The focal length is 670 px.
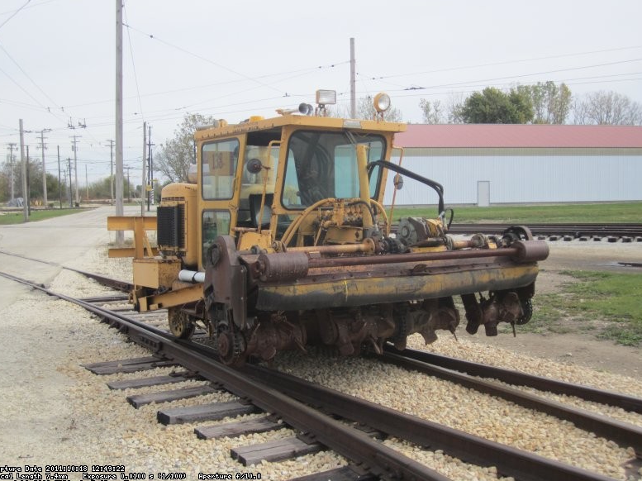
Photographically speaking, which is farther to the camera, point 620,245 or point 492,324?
point 620,245

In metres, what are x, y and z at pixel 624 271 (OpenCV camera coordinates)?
(6.66, 0.68, 14.62)

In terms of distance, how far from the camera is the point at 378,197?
784 cm

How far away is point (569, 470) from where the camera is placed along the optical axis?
4.08 m

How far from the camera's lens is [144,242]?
9.58 meters

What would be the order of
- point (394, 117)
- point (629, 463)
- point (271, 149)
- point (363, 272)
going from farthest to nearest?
point (394, 117) > point (271, 149) > point (363, 272) > point (629, 463)

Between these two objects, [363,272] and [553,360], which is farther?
[553,360]

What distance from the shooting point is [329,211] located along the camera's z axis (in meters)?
7.02

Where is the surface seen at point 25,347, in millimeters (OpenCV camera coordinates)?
(-4067, 1471, 9154)

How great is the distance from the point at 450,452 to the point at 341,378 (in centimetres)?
219

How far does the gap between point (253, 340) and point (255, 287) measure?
58cm

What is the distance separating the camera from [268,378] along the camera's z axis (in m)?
6.83

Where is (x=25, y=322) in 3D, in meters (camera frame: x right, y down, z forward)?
(-4.93, 1.37, 11.09)

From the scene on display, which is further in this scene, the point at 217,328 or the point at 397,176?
the point at 397,176

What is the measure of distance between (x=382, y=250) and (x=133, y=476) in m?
3.09

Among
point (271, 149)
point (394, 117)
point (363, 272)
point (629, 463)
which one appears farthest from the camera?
point (394, 117)

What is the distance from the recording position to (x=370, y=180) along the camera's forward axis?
25.5ft

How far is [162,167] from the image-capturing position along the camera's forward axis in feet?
173

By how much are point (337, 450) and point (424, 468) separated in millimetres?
908

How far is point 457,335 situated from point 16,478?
245 inches

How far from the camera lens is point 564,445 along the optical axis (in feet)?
16.4

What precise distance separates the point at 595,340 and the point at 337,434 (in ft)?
16.8

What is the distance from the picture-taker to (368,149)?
297 inches
